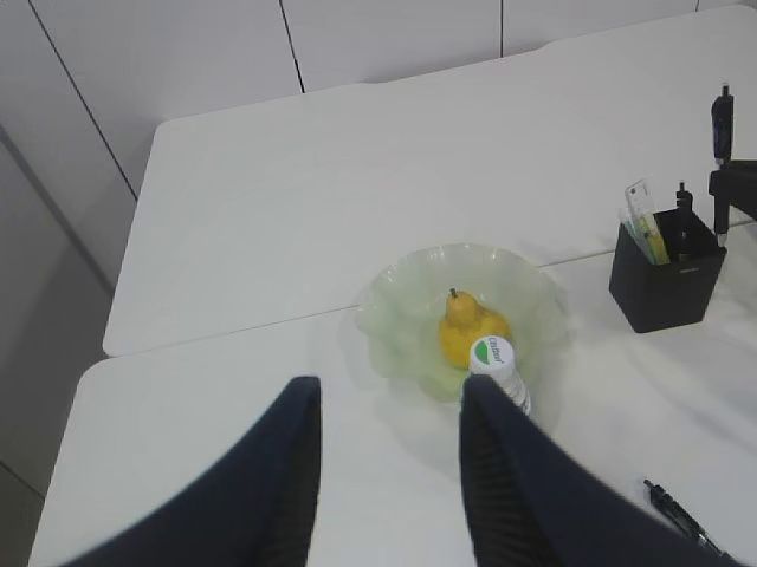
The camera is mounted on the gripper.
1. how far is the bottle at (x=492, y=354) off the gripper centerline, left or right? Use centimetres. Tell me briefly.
The side-to-side move that centers the gripper on the bottle at (x=492, y=354) is 7.6 cm right.
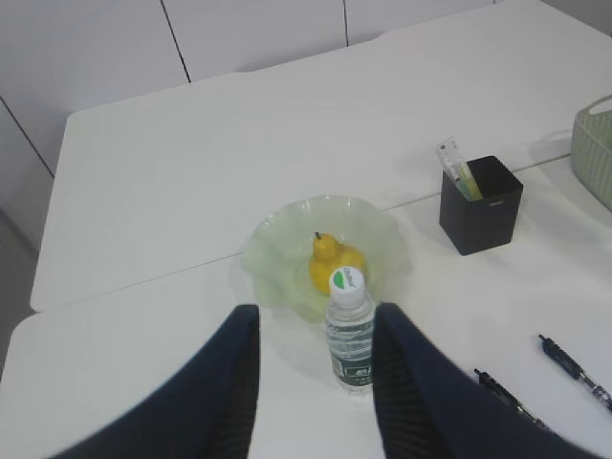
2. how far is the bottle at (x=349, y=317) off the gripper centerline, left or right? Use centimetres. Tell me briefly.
The side-to-side move that centers the gripper on the bottle at (x=349, y=317) is 3.6 cm right.
